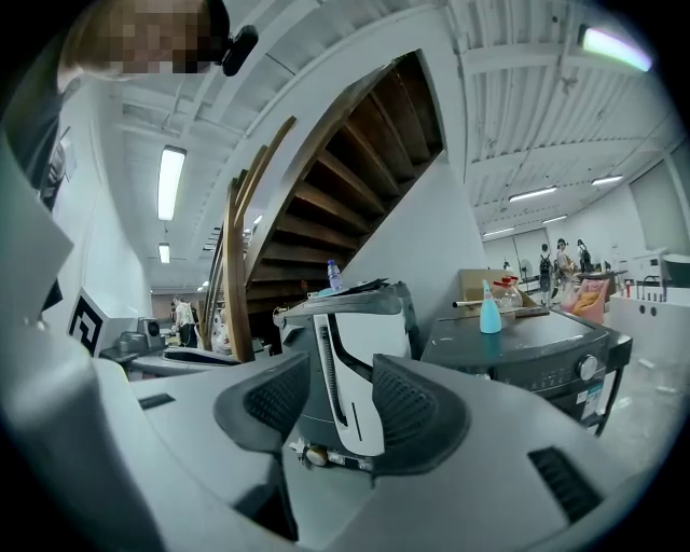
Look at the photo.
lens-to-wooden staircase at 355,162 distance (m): 1.21
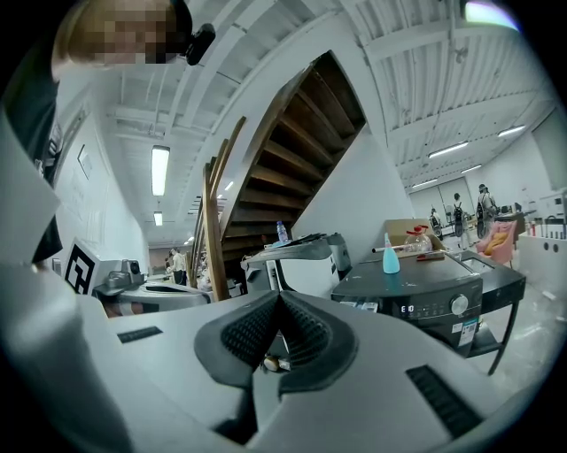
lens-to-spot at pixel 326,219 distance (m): 2.06
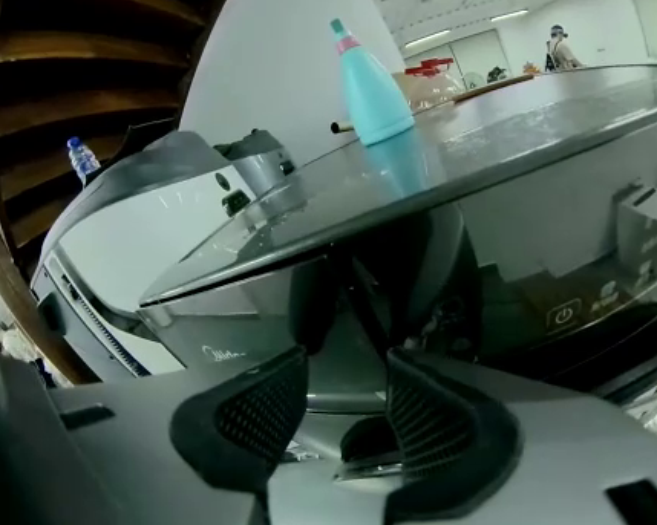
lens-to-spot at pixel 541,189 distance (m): 0.07
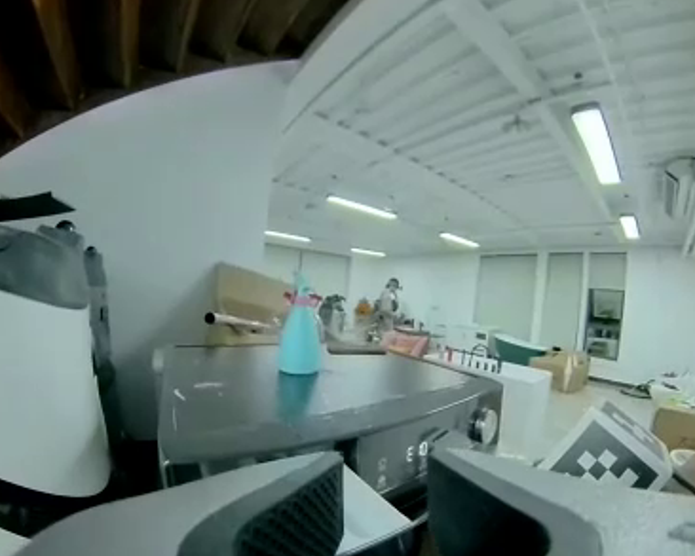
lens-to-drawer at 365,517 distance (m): 0.23
